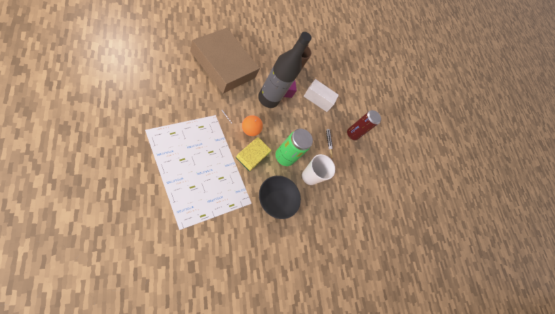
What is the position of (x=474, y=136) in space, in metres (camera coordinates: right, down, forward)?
(0.870, -0.091, 1.398)

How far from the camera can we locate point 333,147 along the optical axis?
3.601 feet

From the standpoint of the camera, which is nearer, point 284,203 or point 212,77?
point 284,203

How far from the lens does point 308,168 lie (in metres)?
0.950

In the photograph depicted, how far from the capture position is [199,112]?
3.177 feet

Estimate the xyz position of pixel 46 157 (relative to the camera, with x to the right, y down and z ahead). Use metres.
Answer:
(-0.565, 0.001, 0.775)

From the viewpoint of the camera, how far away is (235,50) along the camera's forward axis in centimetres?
103.8

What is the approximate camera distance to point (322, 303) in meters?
0.877

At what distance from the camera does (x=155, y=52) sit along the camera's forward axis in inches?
39.10

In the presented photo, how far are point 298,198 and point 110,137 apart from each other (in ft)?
1.788

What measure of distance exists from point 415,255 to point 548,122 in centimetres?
124.5

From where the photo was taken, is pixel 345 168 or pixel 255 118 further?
pixel 345 168

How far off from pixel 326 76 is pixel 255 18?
1.138 ft

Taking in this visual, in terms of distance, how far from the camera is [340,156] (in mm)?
1093

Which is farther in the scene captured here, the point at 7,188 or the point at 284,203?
the point at 284,203

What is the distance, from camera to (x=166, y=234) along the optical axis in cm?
80.4

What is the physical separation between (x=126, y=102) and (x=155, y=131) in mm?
116

